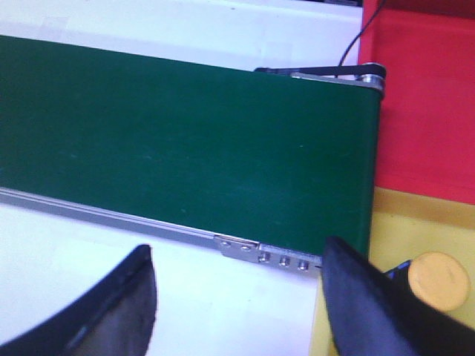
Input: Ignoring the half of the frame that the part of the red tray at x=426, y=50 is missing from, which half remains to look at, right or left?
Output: right
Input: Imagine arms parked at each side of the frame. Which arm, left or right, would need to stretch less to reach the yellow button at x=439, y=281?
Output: right
